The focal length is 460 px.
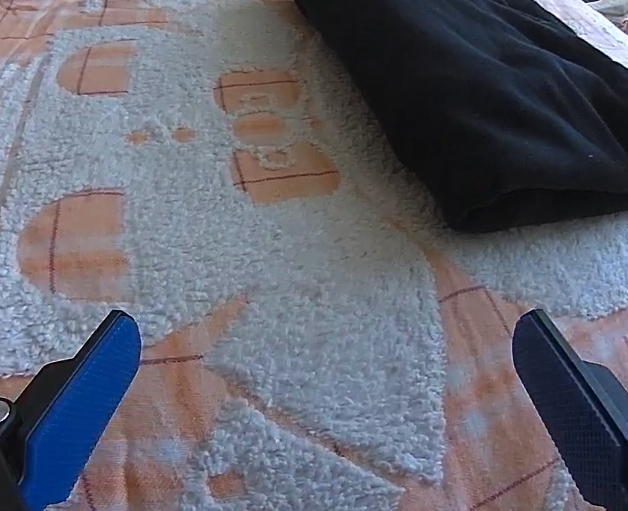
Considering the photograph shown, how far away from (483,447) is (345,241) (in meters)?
0.094

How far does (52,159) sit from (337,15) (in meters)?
0.171

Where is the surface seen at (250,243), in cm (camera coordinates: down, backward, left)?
(-0.4, -17.2, 2.4)

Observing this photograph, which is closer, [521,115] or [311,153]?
[521,115]

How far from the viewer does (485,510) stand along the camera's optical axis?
0.130 meters

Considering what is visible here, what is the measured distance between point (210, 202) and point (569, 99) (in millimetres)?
179

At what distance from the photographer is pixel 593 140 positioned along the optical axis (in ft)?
0.635

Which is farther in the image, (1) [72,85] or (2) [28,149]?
(1) [72,85]

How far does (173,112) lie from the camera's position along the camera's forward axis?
21.4cm

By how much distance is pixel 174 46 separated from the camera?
24.8cm

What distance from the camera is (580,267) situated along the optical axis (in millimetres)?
200

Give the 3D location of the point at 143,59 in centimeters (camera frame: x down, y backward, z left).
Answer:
(-11.0, -23.6, 10.0)

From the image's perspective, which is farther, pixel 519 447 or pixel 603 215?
pixel 603 215

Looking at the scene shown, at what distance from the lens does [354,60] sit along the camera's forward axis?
22.3 centimetres

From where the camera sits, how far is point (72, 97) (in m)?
0.206

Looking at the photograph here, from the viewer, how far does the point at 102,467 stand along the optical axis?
0.380ft
